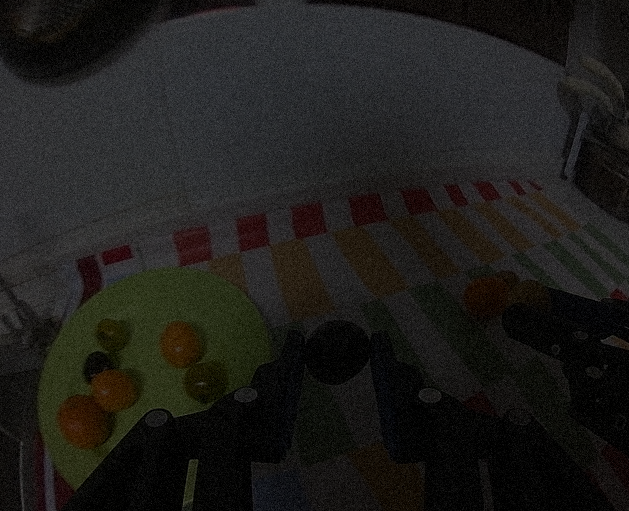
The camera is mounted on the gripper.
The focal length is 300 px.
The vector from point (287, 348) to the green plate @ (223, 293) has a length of 159 millimetres.
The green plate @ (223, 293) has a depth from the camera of 247 millimetres.
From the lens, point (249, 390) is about 79 millimetres away.
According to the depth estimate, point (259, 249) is 322 millimetres from the camera.
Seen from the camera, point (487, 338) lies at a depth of 215 millimetres.
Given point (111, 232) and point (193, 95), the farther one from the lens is point (111, 232).
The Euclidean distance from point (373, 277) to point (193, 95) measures 252 millimetres.
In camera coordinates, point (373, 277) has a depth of 280 millimetres.
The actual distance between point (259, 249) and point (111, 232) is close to 181 millimetres.
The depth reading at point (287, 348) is 104 millimetres.
